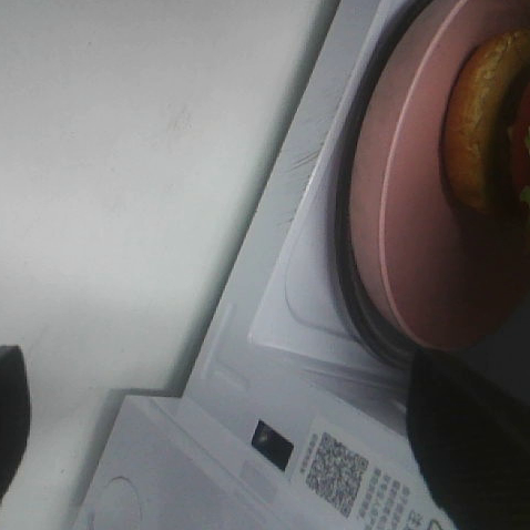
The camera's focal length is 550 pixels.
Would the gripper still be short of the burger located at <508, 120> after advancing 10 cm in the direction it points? yes
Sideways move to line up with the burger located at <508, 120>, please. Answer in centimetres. 16.0 cm to the right
